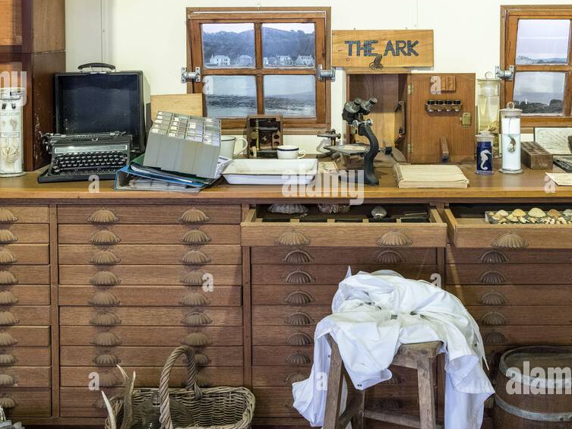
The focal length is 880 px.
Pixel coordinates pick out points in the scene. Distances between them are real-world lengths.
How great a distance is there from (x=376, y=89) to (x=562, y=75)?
106 centimetres

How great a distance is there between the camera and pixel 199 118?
426cm

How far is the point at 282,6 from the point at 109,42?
100cm

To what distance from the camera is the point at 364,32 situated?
4.81 m

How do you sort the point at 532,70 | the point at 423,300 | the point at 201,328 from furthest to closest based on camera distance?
the point at 532,70
the point at 201,328
the point at 423,300

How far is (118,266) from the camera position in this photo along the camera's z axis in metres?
4.14

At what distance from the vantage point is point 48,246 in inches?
163

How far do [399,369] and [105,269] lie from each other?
1.44 meters

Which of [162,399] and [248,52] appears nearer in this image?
[162,399]

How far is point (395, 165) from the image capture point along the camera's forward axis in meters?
4.51

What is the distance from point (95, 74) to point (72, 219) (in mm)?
1102

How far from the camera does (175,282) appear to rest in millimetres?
4133

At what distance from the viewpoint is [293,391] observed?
3.74 meters

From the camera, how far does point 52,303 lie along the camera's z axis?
418cm

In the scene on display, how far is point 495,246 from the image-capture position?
365 cm

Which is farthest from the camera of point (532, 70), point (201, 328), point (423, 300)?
point (532, 70)

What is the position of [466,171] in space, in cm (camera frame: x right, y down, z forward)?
(92, -22, 445)

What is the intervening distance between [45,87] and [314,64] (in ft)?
4.83

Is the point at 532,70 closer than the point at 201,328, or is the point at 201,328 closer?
the point at 201,328

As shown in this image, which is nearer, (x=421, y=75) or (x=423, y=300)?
(x=423, y=300)

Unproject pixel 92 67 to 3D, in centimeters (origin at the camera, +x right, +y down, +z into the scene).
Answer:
(-109, -83, 505)

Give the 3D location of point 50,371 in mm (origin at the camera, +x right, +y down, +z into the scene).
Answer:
(-1109, 742, 4209)

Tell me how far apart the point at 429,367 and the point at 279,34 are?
93.7 inches
